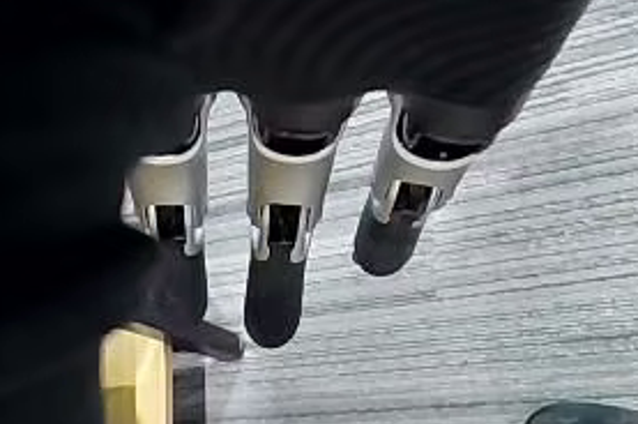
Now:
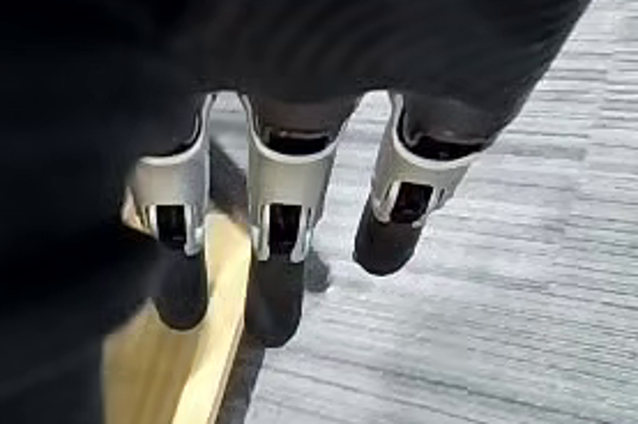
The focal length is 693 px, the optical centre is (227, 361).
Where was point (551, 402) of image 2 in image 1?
[475, 395]
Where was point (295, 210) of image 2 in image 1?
on the gripper
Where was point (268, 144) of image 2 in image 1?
on the gripper
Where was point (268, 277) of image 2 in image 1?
on the gripper
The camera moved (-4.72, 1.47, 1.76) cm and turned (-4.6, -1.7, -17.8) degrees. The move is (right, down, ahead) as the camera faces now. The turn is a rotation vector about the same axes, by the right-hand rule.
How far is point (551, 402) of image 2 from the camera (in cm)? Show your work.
In image 1: (475, 395)
Lens distortion: small
Without the rotation = (475, 395) rotated by (4.6, 1.7, 17.8) degrees = (483, 418)
Parallax in x = 483 − 551 = -68 px
Pixels from centre = 483 − 227 = 256 px
Depth = (focal length × move right − pixels from centre × move ahead) ÷ parallax = (693 × (-4.72) − 256 × 1.76) ÷ (-68) = (-3270.96 − 450.56) ÷ (-68) = -3721.52 ÷ (-68) = 54.7 cm
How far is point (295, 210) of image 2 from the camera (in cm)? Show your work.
In image 1: it moves with the camera, so can't triangulate
Depth ≈ 13.7 cm
